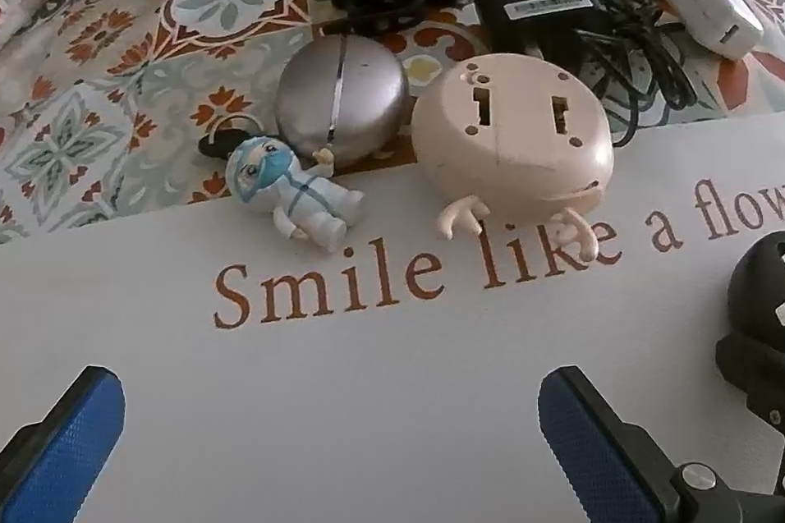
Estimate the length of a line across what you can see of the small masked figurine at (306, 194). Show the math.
Actual span ≈ 4.9 cm
Edges: (242, 142), (348, 227)
Apparent span = √((348 - 242)² + (227 - 142)²) = 136 px
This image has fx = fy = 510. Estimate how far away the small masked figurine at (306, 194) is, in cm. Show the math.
Distance from the camera = focal length × actual span / apparent span = 510 × 4.9 / 136 = 18.4 cm
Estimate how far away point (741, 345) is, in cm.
11.7
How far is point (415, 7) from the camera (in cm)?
21.9
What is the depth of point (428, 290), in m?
0.167
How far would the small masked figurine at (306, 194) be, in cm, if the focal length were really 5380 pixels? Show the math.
Distance from the camera = focal length × actual span / apparent span = 5380 × 4.9 / 136 = 193.8 cm
